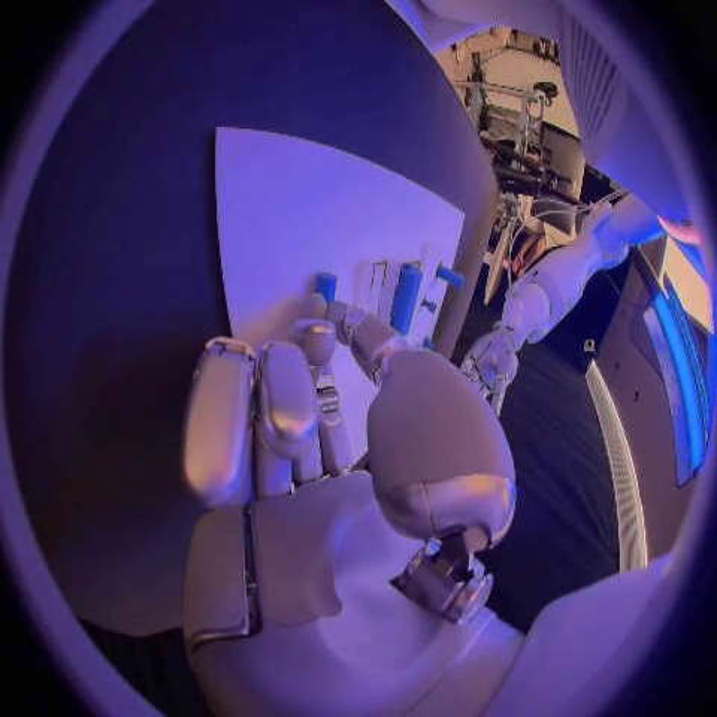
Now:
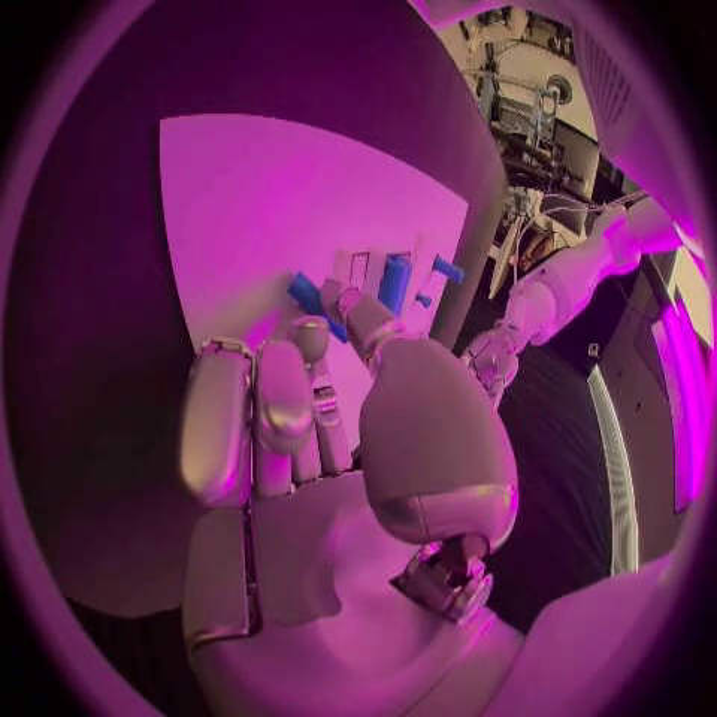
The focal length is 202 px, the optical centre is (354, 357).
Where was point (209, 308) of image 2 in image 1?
[251, 310]
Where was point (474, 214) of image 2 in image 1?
[470, 222]
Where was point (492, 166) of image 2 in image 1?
[484, 175]
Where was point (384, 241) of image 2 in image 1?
[397, 251]
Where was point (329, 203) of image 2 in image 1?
[353, 219]
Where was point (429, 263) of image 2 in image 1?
[433, 271]
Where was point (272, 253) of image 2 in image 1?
[307, 261]
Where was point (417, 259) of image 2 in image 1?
[425, 267]
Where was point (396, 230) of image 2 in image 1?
[405, 242]
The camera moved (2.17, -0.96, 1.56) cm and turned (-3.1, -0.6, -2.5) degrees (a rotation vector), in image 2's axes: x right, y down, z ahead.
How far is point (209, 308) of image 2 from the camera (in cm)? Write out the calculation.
Same point in image 1: (251, 310)
Lens distortion: too large to triangulate
Estimated depth: about 9.6 cm
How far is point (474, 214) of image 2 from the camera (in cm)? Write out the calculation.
Same point in image 1: (470, 222)
Lens distortion: too large to triangulate
Estimated depth: about 32.5 cm
